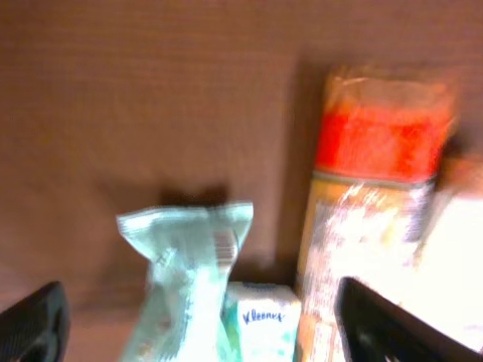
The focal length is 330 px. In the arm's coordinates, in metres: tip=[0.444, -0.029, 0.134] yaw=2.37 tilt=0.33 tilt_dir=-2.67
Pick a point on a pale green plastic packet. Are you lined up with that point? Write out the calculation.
Pale green plastic packet: pixel (188, 239)
Where the gripper would land: (183, 207)
Gap right in the image ≈ 0.002 m
Gap up in the image ≈ -0.018 m
Image right, in the arm's axes = (cos(yaw), sin(yaw)) = (cos(2.37), sin(2.37)) = (-0.717, 0.697)
Image up, in the arm's axes = (-sin(yaw), cos(yaw)) = (-0.697, -0.717)
Move = gap right × image right + gap up × image up = 0.002 × (-0.717, 0.697) + (-0.018) × (-0.697, -0.717) = (0.011, 0.014) m
Goal = tip + move = (0.444, -0.029) + (0.011, 0.014) = (0.455, -0.015) m
Distance to move = √(0.011² + 0.014²) = 0.018 m
Lined up (within 0.02 m)? 0.018 < 0.02, so yes
